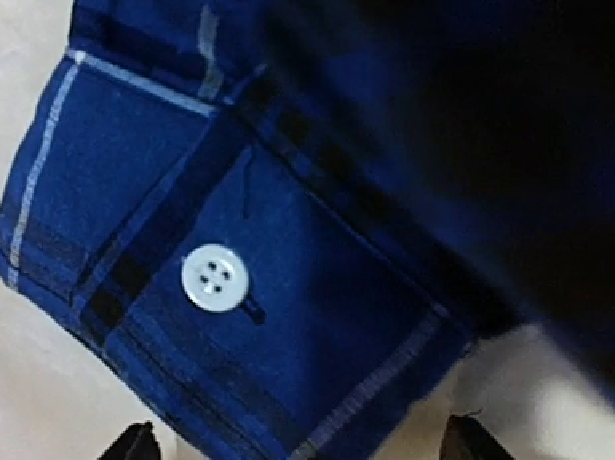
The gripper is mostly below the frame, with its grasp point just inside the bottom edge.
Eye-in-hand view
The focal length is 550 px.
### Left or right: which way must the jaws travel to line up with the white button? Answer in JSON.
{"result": "left"}

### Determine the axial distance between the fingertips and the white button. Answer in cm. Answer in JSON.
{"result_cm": 1.7}

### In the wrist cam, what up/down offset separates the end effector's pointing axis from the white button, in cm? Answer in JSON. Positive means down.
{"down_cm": -2.9}

